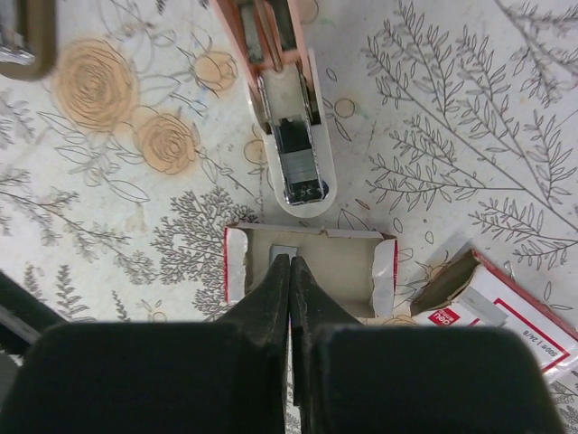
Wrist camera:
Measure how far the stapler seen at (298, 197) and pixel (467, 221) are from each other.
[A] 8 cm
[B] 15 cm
A
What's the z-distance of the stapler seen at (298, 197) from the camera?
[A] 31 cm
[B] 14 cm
B
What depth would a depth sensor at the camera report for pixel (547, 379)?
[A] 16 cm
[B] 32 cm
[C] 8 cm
A
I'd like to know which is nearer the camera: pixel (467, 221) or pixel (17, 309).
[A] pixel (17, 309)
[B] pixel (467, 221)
B
